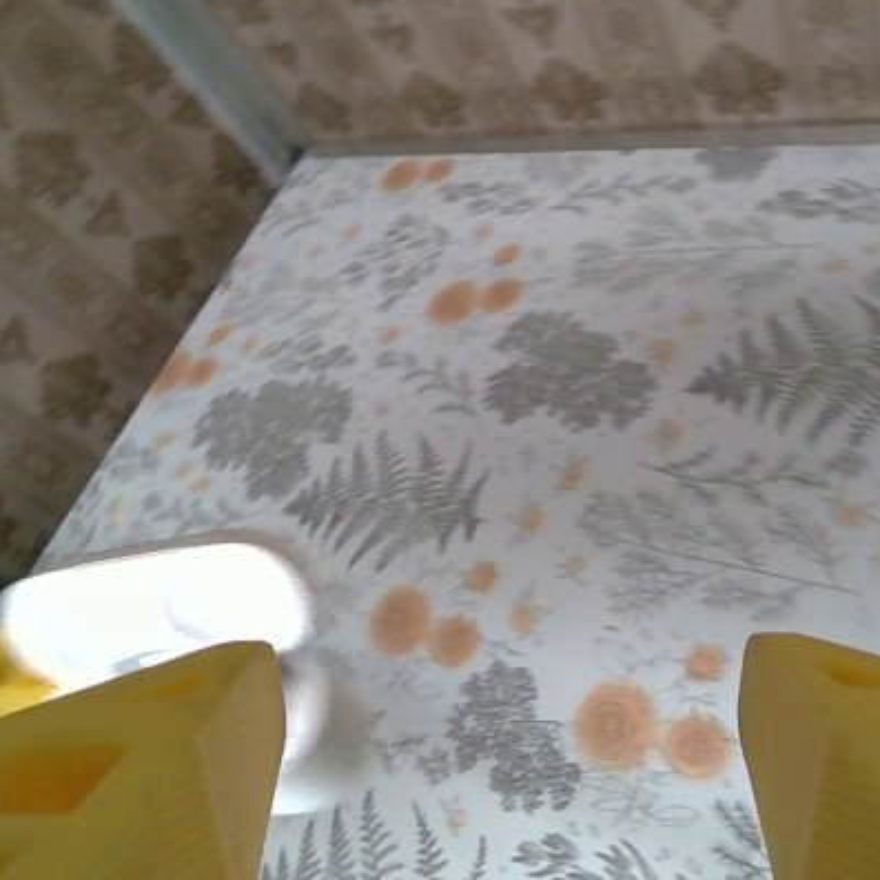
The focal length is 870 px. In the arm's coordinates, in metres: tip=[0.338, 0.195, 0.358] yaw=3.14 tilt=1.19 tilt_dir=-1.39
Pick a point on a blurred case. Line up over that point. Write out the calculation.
Blurred case: at (151, 610)
Where the gripper would land: below the image
Error right in the image: about -0.074 m
Error up in the image: about 0.028 m
Image right, in the arm's axes = (cos(yaw), sin(yaw)) = (cos(3.14), sin(3.14)) = (-1.000, 0.002)
Image up, in the arm's axes = (-sin(yaw), cos(yaw)) = (-0.002, -1.000)
Move = error right * image right + error up * image up = -0.074 * (-1.000, 0.002) + 0.028 * (-0.002, -1.000) = (0.074, -0.028) m
New position = tip + move = (0.338, 0.195) + (0.074, -0.028) = (0.412, 0.167) m
Length of the move = sqrt(0.074^2 + (-0.028)^2) = 0.079 m
Already lined up (within 0.02 m)? 0.079 >= 0.02, so no
